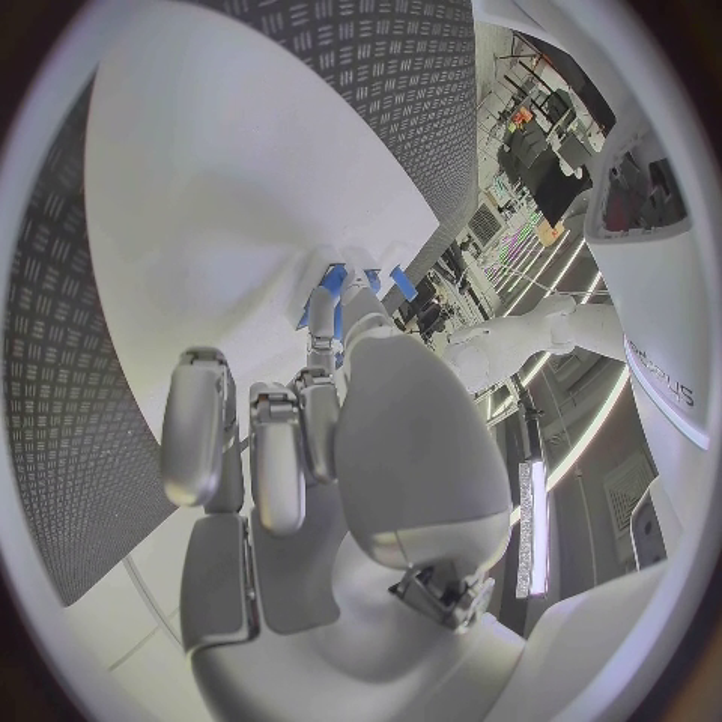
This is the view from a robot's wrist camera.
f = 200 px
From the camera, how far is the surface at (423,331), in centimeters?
Roughly 186.0 cm.

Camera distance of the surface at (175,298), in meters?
I'd say 0.063 m.

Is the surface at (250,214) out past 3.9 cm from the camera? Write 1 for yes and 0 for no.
1

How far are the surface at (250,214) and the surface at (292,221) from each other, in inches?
They're about 1.0 in apart.

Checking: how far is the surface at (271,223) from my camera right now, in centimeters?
The depth is 8.0 cm.

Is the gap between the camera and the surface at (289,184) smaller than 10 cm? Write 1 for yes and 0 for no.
1

